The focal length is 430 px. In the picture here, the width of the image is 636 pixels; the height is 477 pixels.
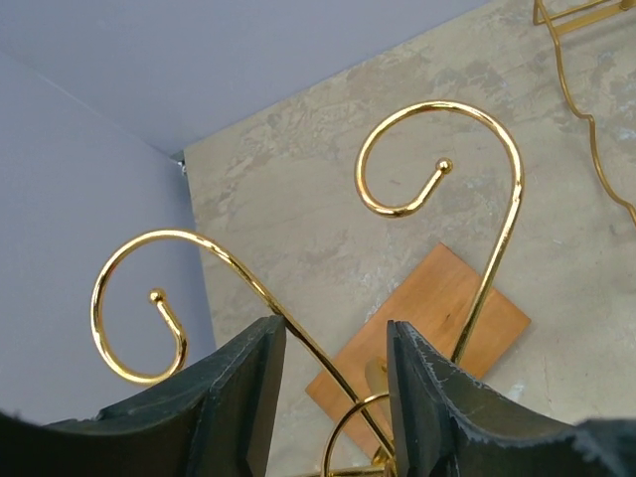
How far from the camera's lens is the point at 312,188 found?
55.1 cm

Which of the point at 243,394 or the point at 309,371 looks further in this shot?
the point at 309,371

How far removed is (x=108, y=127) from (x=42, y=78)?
8.8 centimetres

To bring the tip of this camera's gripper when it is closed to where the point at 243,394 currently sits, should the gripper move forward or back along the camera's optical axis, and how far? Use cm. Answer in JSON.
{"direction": "back", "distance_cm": 5.5}

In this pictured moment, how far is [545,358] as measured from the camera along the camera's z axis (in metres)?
0.400

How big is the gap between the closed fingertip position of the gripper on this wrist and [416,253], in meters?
0.346

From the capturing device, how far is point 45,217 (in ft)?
1.422

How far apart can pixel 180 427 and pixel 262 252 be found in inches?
19.49

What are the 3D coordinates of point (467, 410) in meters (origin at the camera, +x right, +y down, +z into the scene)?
(0.025, 0.028, 0.068)

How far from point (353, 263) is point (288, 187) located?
140mm

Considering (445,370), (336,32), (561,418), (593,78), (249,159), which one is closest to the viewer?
(445,370)

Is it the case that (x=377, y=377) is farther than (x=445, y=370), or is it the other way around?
(x=377, y=377)

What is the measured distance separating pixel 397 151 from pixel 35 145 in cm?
38.8

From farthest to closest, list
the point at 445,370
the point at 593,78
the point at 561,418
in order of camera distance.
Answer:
1. the point at 593,78
2. the point at 561,418
3. the point at 445,370

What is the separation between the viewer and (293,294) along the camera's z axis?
522mm

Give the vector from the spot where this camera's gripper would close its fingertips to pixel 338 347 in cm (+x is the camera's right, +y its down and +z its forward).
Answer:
(1.9, 9.8, 33.6)

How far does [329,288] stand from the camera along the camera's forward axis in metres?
0.507

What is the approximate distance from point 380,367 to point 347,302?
8.2 cm

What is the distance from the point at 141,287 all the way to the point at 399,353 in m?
0.463

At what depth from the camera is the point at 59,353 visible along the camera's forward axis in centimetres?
39.3

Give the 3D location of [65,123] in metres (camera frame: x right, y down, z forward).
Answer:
(-0.282, -0.128, 0.502)

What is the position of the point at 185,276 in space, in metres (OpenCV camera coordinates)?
(-0.172, 0.050, 0.575)

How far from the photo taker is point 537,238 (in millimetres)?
431

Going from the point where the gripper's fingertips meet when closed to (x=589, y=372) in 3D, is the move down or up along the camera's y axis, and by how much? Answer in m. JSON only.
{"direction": "down", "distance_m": 0.102}

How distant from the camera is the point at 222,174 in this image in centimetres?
61.4

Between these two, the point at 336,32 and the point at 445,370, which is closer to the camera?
the point at 445,370

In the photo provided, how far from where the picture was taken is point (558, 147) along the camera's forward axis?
17.58 inches
